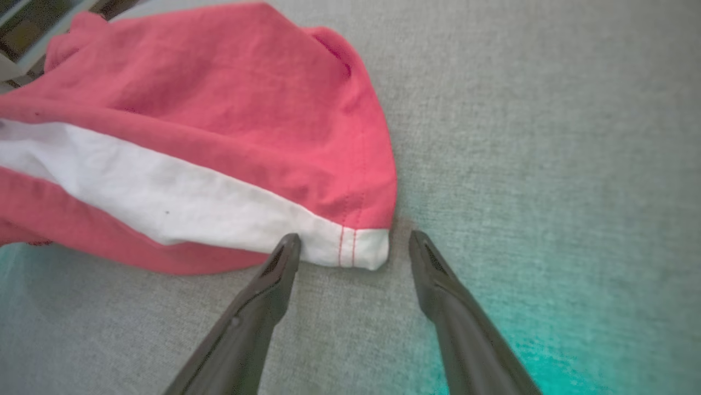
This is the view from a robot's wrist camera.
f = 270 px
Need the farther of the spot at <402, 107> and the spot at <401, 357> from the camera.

the spot at <402, 107>

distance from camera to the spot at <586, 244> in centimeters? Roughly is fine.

roughly 8 centimeters

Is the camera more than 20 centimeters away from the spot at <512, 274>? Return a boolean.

false

